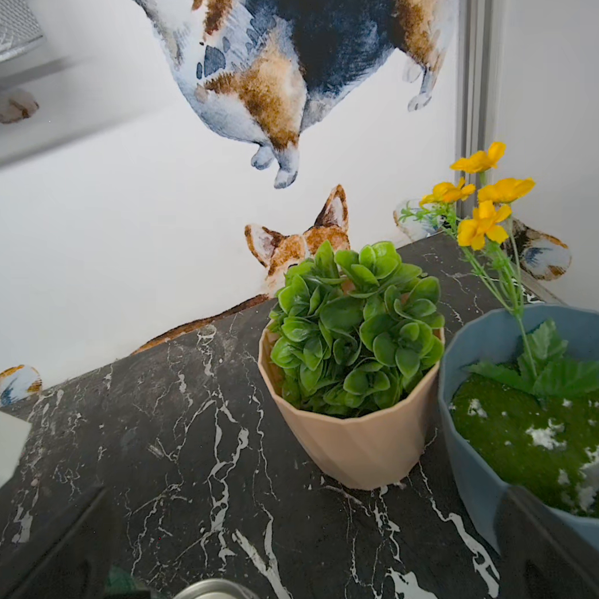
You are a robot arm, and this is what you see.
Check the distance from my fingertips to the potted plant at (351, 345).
6.5 inches

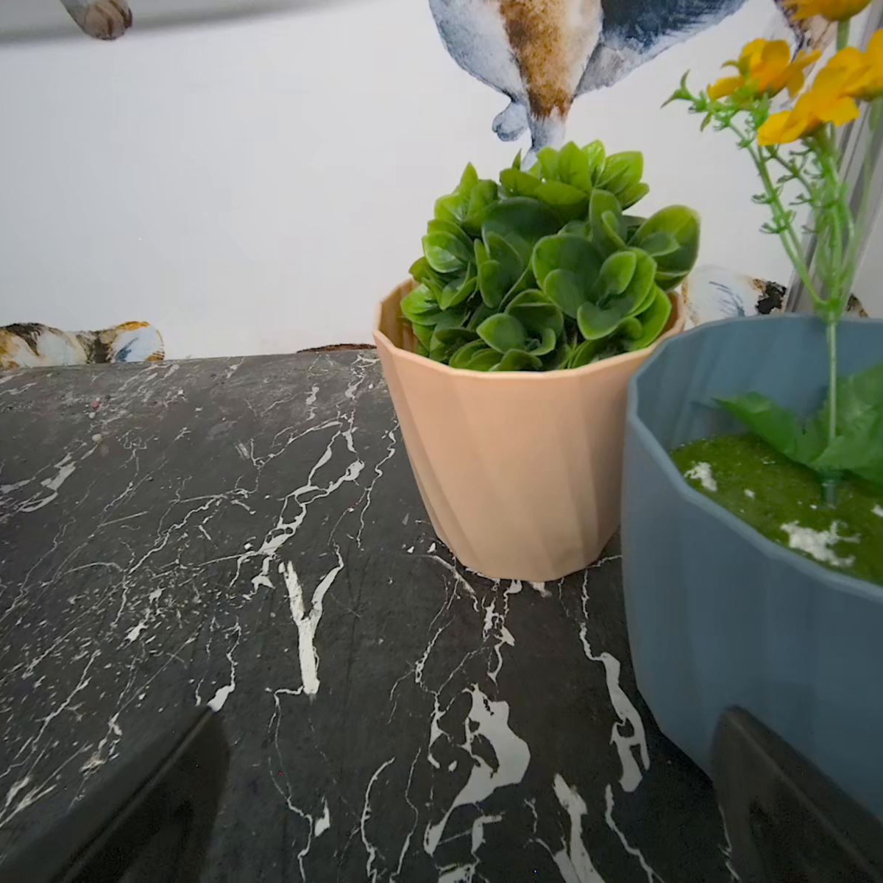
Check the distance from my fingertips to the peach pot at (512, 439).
4.2 inches

